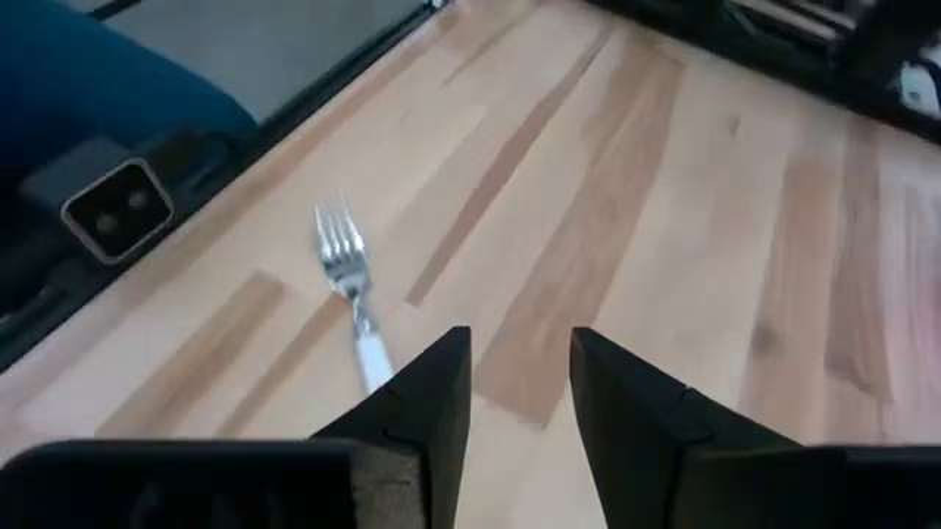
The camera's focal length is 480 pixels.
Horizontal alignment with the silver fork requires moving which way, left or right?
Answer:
It's left for the silver fork.
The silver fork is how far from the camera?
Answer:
The camera is 27.3 cm from the silver fork.
